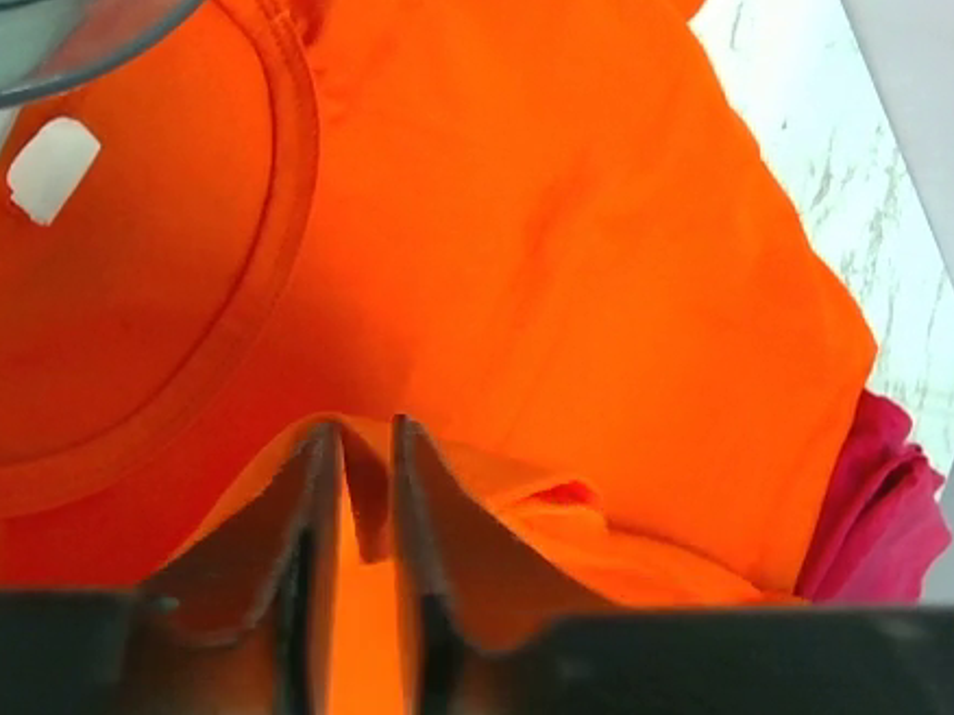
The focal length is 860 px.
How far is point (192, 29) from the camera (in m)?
0.243
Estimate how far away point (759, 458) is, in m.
0.518
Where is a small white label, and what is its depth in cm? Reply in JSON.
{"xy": [57, 168], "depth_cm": 22.5}
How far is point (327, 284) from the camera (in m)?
0.285
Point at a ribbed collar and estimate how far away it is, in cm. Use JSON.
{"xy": [262, 251], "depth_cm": 26.8}
